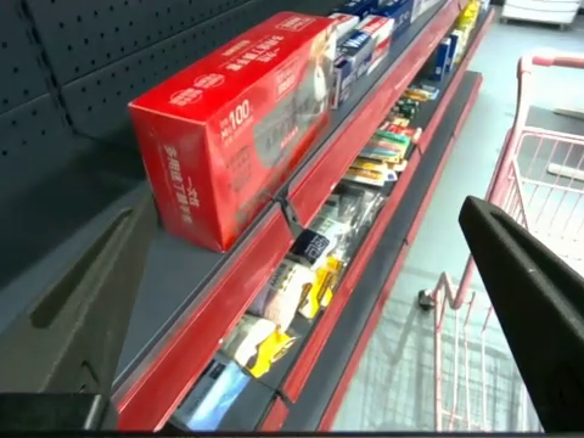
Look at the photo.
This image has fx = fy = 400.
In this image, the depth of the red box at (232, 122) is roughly 28 centimeters.
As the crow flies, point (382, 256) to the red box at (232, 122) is 112 centimeters.
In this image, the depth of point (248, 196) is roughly 33 centimeters.
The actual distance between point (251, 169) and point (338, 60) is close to 24 centimeters.
